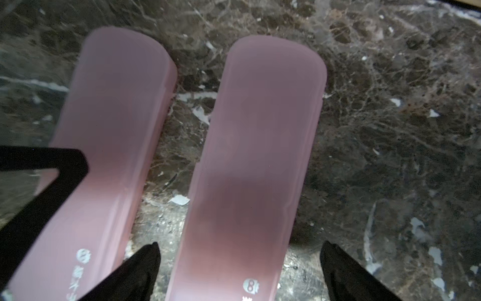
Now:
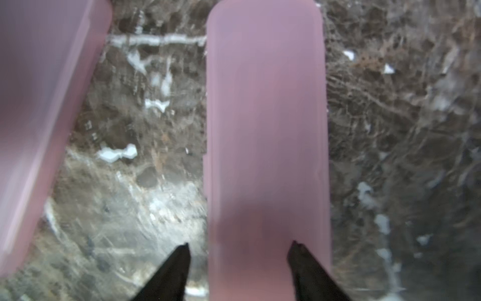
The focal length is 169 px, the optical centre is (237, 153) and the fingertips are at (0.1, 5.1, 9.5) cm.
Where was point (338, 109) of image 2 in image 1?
[388, 151]
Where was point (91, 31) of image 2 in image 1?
[165, 95]
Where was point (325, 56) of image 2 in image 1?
[373, 103]
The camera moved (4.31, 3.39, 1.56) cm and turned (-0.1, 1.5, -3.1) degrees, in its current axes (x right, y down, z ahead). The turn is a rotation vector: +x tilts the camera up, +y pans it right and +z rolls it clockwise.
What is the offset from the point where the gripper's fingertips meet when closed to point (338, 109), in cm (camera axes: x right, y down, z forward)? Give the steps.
Match in image 1: (388, 151)
Lens distortion: small
Without the rotation = (388, 151) rotated by (0.1, -1.5, 3.1) degrees = (380, 159)
Shift in y = 159 - 109 = 50 px
Pixels from centre = 159 - 153 = 6 px
Depth = (focal length × move down - pixels from centre × move ahead) / shift = (169 × 3.39 - 6 × 1.56) / 50 = (572.91 - 9.36) / 50 = 563.55 / 50 = 11.3 cm
Right of the camera = (x - centre x) × depth / focal length = (338 - 237) × 11.3 / 169 = 6.8 cm
Down from the camera = (y - centre y) × depth / focal length = (109 - 153) × 11.3 / 169 = -2.9 cm
Offset = (right, down, depth) - fingertips = (6.8, -2.9, 11.3) - (0.1, 5.1, 9.5) = (6.7, -8.0, 1.8) cm
Between the fingers? no
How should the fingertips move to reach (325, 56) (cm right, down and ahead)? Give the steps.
Match in image 1: (373, 103)
Lens distortion: small
Without the rotation = (373, 103) rotated by (0.1, -1.5, 3.1) degrees = (368, 111)
Shift in y = 111 - 56 = 55 px
Pixels from centre = 111 - 153 = -42 px
Depth = (focal length × move down - pixels from centre × move ahead) / shift = (169 × 3.39 - (-42) × 1.56) / 55 = (572.91 - (-65.52)) / 55 = 638.43 / 55 = 11.6 cm
Right of the camera ≈ 6.1 cm
Down from the camera ≈ -6.2 cm
Offset = (right, down, depth) - fingertips = (6.1, -6.2, 11.6) - (0.1, 5.1, 9.5) = (6.0, -11.3, 2.1) cm
Between the fingers? no
